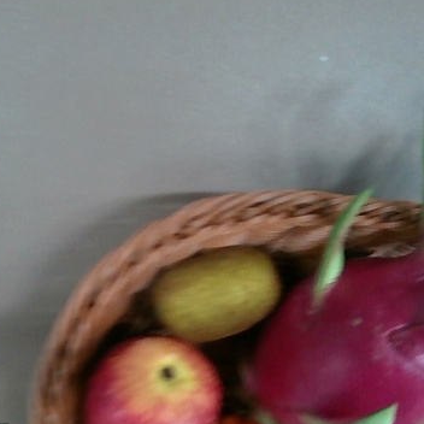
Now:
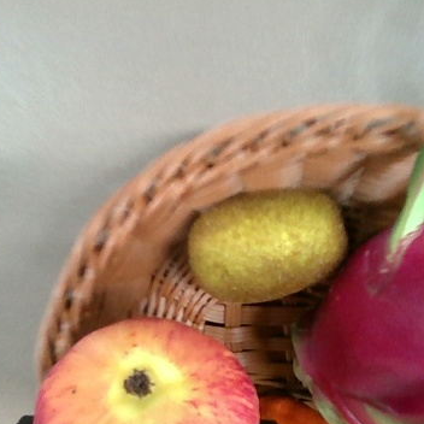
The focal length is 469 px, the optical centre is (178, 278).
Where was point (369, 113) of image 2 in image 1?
[298, 199]
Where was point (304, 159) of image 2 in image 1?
[250, 229]
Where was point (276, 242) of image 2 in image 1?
[231, 293]
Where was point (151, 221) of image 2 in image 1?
[130, 278]
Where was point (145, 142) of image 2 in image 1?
[110, 204]
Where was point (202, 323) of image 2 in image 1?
hidden
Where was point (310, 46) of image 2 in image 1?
[244, 130]
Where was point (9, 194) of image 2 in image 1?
out of view
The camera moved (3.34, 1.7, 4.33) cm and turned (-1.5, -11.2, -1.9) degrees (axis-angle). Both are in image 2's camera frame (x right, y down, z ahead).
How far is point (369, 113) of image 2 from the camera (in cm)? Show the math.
Same point in image 1: (298, 199)
Lens distortion: small
With the camera's turn undone = (298, 199) rotated by (1.5, 11.2, 1.9) degrees = (406, 186)
Parallax in y = 186 - 113 = 73 px
Pixels from centre = 186 - 278 = -92 px
Depth = (focal length * move down - pixels from centre * move ahead) / parallax = (469 * 1.7 - (-92) * 4.33) / 73 = (797.3 - (-398.36)) / 73 = 1195.66 / 73 = 16.4 cm
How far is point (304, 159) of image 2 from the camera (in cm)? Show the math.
Same point in image 1: (250, 229)
Lens distortion: small
With the camera's turn undone = (250, 229) rotated by (1.5, 11.2, 1.9) degrees = (350, 218)
Parallax in y = 218 - 159 = 59 px
Pixels from centre = 218 - 278 = -60 px
Depth = (focal length * move down - pixels from centre * move ahead) / parallax = (469 * 1.7 - (-60) * 4.33) / 59 = (797.3 - (-259.8)) / 59 = 1057.1 / 59 = 17.9 cm
